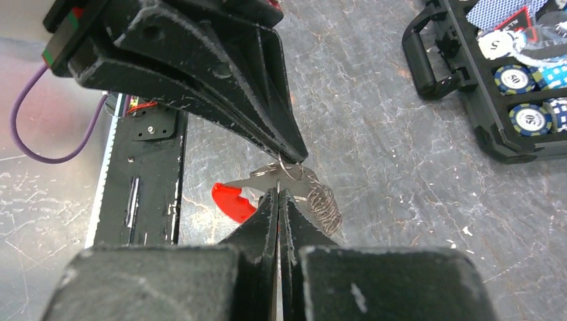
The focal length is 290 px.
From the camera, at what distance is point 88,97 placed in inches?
19.67

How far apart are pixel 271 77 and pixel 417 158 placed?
0.269 meters

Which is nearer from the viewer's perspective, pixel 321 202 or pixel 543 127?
pixel 321 202

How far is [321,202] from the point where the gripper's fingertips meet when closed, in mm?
33

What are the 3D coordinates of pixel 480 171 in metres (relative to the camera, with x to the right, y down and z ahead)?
(0.242, 0.012, 0.350)

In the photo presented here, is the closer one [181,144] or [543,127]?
[543,127]

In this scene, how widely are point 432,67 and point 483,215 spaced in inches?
8.51

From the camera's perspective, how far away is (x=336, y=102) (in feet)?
1.376

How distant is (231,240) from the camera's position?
0.082 m

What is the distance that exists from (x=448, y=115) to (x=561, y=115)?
0.112 m

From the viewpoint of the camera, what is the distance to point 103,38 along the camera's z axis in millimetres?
105

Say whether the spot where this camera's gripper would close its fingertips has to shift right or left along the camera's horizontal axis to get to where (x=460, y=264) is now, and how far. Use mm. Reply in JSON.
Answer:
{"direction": "right", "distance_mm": 22}

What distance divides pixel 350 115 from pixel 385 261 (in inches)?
15.45

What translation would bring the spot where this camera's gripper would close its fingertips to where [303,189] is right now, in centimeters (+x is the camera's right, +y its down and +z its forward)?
(1.3, -0.1, 1.3)

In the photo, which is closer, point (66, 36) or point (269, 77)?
point (66, 36)

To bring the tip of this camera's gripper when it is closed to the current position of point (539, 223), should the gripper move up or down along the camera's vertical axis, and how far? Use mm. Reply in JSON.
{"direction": "down", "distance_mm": 52}

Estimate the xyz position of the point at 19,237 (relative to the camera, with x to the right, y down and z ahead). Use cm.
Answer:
(-37.6, 10.8, 41.0)

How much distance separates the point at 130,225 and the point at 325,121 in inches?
11.96

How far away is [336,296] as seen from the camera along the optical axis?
30mm

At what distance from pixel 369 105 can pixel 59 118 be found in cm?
51.1

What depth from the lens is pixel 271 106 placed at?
16.1 cm

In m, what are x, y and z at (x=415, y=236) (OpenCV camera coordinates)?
(0.154, 0.087, 0.333)

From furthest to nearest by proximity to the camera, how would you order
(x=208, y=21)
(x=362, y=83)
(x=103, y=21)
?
1. (x=362, y=83)
2. (x=208, y=21)
3. (x=103, y=21)

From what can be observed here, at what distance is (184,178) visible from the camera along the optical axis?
40.9 cm

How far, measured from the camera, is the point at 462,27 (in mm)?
367

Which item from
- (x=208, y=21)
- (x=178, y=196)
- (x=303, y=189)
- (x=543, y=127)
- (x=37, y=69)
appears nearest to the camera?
(x=208, y=21)

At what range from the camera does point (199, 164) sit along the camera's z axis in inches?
16.29
